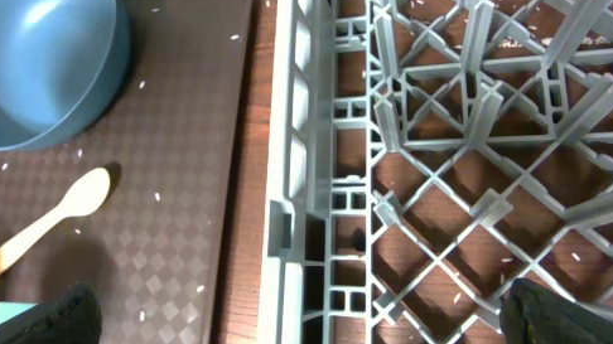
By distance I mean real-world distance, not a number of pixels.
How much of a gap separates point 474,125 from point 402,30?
115mm

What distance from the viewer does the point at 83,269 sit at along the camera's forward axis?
1.139 ft

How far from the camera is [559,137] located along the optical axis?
0.834 feet

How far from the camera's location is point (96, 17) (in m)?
0.40

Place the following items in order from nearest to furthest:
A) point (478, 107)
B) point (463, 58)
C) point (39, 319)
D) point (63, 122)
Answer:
point (39, 319) → point (478, 107) → point (463, 58) → point (63, 122)

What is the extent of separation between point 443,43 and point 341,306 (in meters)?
0.20

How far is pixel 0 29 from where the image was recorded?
407 mm

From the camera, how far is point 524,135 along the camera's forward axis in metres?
0.27

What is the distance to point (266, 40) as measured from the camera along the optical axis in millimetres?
351

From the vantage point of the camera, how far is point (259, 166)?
32.6cm

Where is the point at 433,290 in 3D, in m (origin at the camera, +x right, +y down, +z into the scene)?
(0.083, 0.078, 0.272)

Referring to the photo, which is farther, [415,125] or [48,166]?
[48,166]

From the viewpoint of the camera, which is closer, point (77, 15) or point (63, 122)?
point (63, 122)

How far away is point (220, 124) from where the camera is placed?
1.125ft

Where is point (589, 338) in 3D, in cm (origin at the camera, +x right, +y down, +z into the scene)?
(4.7, 2.8, 6.9)

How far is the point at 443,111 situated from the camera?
10.92 inches

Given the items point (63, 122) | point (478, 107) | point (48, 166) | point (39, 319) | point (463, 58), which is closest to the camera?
point (39, 319)

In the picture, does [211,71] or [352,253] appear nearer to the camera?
[352,253]

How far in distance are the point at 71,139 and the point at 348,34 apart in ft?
0.91

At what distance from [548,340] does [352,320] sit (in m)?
0.21

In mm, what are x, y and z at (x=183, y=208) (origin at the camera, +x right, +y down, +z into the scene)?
(-101, 30, 334)

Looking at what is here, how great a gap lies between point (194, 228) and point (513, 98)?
24.9cm

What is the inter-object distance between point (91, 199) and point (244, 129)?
15.2cm
